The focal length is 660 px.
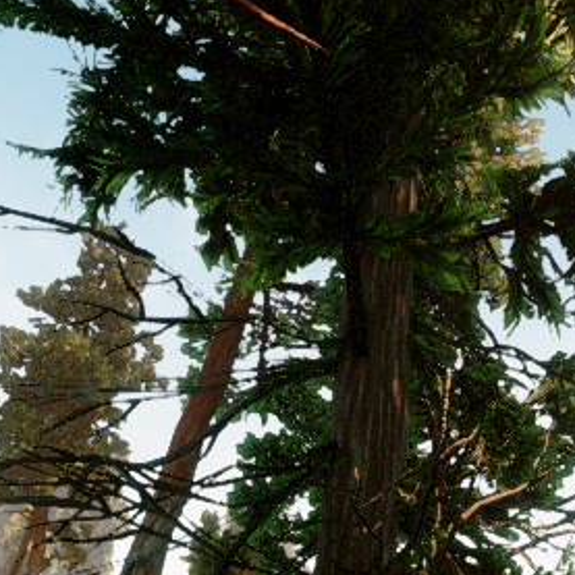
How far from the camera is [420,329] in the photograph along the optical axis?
498 inches

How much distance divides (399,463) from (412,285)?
393 cm

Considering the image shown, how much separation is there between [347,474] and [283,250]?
3.76 metres

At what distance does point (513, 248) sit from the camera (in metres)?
13.5

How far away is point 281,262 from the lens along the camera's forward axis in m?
11.2

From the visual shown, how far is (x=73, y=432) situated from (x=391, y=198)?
49.7 meters

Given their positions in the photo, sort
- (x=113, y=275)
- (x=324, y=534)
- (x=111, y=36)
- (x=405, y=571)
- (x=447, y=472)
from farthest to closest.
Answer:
(x=113, y=275) → (x=405, y=571) → (x=447, y=472) → (x=324, y=534) → (x=111, y=36)

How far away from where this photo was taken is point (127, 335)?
64.3 m

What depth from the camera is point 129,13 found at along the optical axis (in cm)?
959

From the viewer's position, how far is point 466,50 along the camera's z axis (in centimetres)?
930

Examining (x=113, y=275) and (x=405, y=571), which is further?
(x=113, y=275)

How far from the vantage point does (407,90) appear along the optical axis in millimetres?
10467

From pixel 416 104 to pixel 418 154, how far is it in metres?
0.69

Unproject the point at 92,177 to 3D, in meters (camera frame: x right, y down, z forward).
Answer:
(-5.28, -2.88, 21.51)

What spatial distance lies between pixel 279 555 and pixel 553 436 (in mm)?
8347

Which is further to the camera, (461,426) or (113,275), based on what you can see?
(113,275)

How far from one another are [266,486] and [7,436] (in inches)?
1831

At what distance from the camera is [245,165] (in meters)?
10.9

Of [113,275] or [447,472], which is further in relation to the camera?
[113,275]

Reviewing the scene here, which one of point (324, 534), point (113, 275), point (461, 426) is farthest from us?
point (113, 275)

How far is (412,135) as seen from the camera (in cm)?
1027

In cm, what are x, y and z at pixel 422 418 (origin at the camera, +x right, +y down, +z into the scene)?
(427, 411, 2018)

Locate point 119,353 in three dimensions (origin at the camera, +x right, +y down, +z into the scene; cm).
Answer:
(-1433, 645, 6331)
